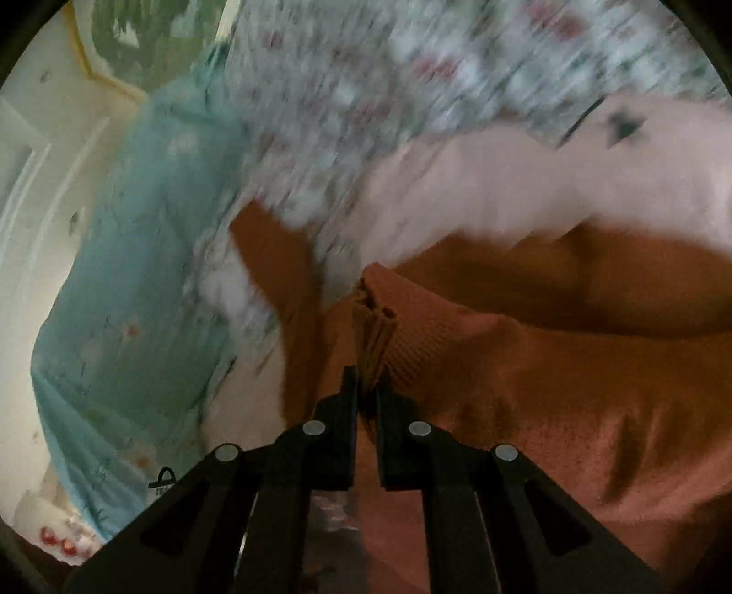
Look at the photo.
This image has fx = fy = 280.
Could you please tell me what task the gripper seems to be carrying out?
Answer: The gripper seems to be handling a garment, perhaps to fold or arrange it.
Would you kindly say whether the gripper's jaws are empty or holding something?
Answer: Holding some fabric
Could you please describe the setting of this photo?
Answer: Indoors, apparently on a bed
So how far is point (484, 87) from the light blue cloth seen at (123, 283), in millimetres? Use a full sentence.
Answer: Going straight from point (484, 87) to the light blue cloth seen at (123, 283) covers 620 mm.
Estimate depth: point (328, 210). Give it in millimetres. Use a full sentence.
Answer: The z-distance from the camera to point (328, 210) is 435 mm.
